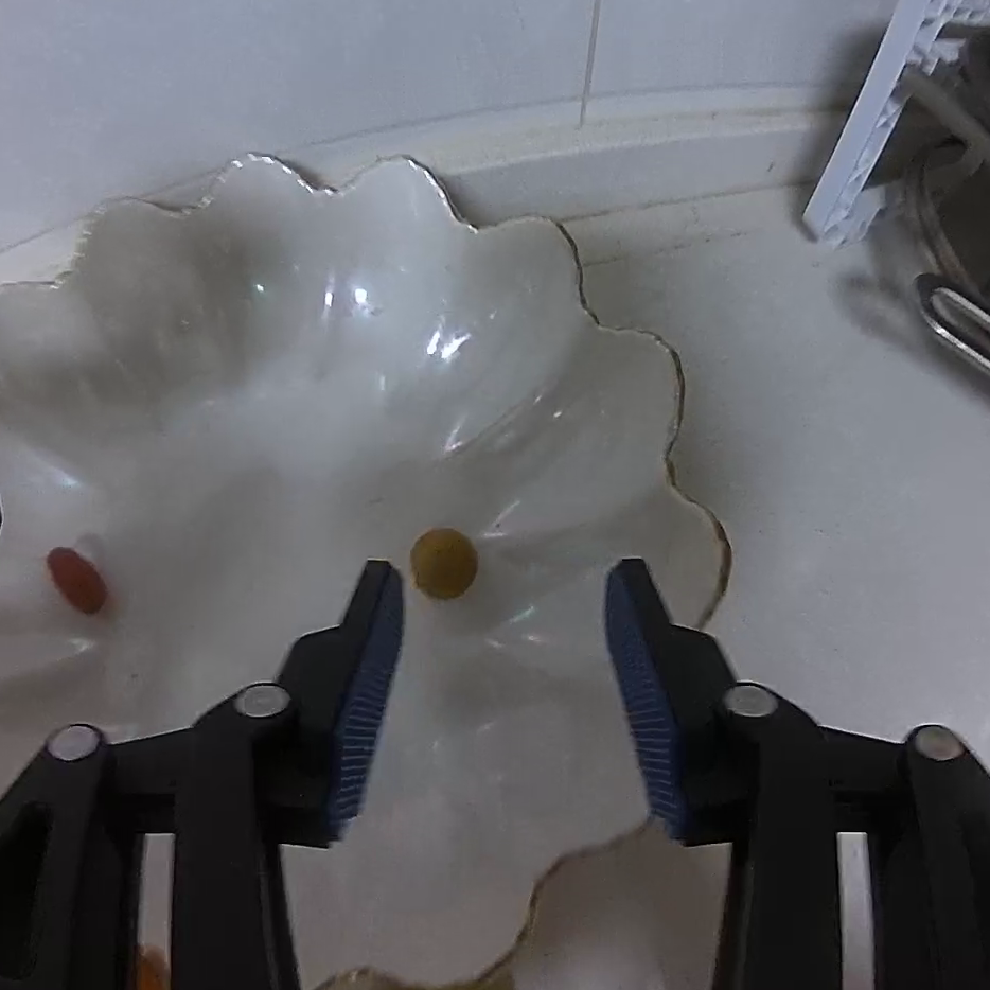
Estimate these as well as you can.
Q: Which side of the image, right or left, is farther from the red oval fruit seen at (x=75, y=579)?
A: Right
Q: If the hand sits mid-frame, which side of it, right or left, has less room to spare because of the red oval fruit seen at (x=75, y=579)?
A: Left
